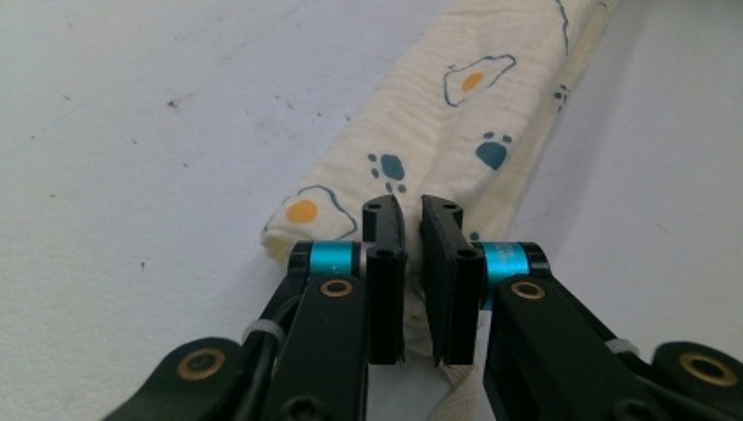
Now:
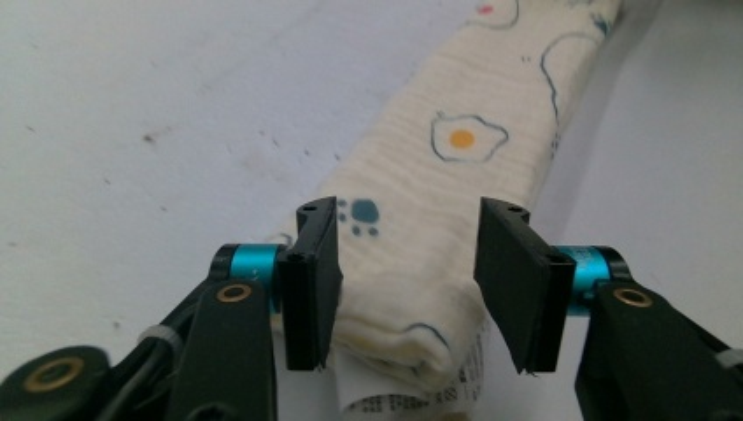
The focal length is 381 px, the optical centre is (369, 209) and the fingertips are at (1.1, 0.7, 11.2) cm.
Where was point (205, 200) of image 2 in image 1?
[224, 158]
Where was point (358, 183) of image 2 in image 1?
[383, 136]
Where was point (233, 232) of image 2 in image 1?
[250, 186]
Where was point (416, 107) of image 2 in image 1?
[428, 64]
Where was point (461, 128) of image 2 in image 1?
[472, 73]
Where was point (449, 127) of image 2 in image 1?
[461, 76]
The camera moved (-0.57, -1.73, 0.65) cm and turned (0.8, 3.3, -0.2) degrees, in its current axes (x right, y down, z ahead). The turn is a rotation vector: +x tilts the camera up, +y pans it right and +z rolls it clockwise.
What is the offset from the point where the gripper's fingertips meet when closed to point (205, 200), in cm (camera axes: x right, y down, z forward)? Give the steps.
In image 1: (224, 158)
Lens distortion: small
With the camera's turn undone = (224, 158) rotated by (-0.8, -3.3, 0.2) degrees = (199, 162)
Shift in y = 162 - 200 = -38 px
Pixels from centre = 162 - 209 = -47 px
Depth = (focal length · move down - pixels from centre · move ahead) / shift = (381 · (-1.73) - (-47) · 0.65) / (-38) = (-659.13 - (-30.55)) / (-38) = -628.58 / (-38) = 16.5 cm
Right of the camera = (x - centre x) · depth / focal length = (205 - 369) · 16.5 / 381 = -7.1 cm
Down from the camera = (y - centre y) · depth / focal length = (200 - 209) · 16.5 / 381 = -0.4 cm
From the fingertips = (right, down, depth) - fingertips = (-7.1, -0.4, 16.5) - (1.1, 0.7, 11.2) = (-8.2, -1.1, 5.3) cm
Between the fingers? no
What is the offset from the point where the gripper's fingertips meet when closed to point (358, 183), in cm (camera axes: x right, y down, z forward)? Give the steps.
In image 1: (383, 136)
Lens distortion: small
With the camera's turn undone = (383, 136) rotated by (-0.8, -3.3, 0.2) degrees = (361, 142)
Shift in y = 142 - 183 = -41 px
Pixels from centre = 142 - 209 = -67 px
Depth = (focal length · move down - pixels from centre · move ahead) / shift = (381 · (-1.73) - (-67) · 0.65) / (-41) = (-659.13 - (-43.55)) / (-41) = -615.58 / (-41) = 15.0 cm
Right of the camera = (x - centre x) · depth / focal length = (358 - 369) · 15.0 / 381 = -0.4 cm
Down from the camera = (y - centre y) · depth / focal length = (183 - 209) · 15.0 / 381 = -1.0 cm
From the fingertips = (right, down, depth) - fingertips = (-0.4, -1.0, 15.0) - (1.1, 0.7, 11.2) = (-1.5, -1.7, 3.8) cm
Between the fingers? no
